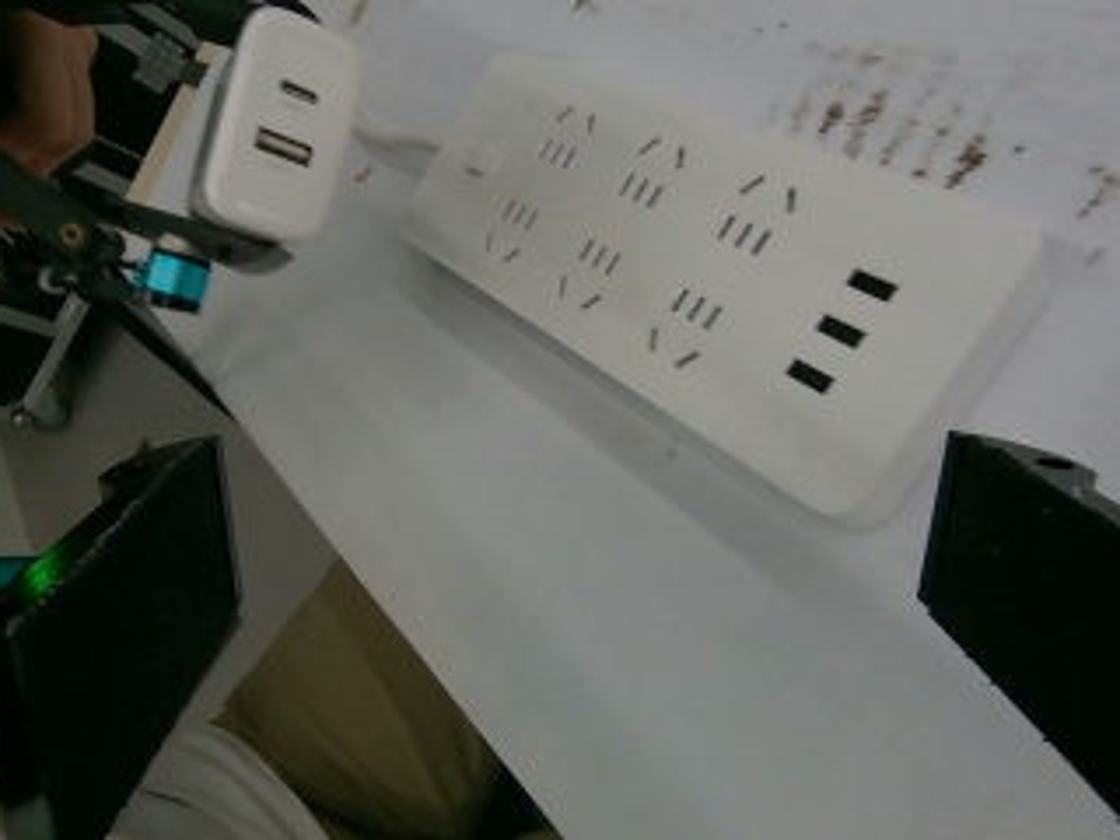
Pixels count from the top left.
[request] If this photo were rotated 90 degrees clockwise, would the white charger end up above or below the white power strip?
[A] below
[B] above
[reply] [B]
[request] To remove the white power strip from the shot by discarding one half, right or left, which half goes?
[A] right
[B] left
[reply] [A]
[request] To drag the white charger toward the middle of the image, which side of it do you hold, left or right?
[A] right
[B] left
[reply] [A]
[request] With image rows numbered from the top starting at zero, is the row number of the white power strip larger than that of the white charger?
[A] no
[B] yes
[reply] [B]
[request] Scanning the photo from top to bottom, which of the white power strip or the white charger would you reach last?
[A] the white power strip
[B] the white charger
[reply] [A]
